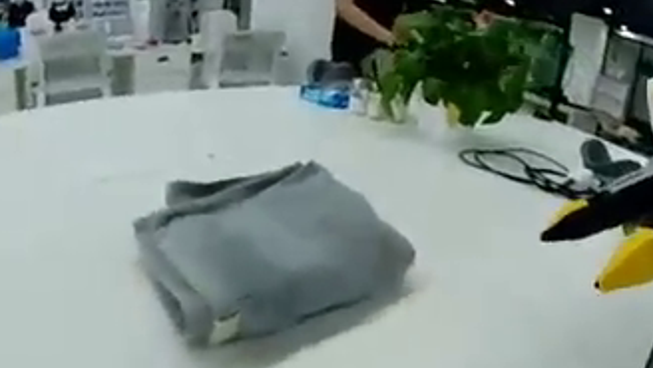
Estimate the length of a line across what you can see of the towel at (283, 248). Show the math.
Real size ≈ 19.9 cm
Endpoints: (146, 271), (395, 230)
Size in pixels = √((395 − 146)² + (271 − 230)²) = 252 px
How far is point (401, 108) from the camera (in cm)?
96.6
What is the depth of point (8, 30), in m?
2.37
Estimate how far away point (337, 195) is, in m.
0.38
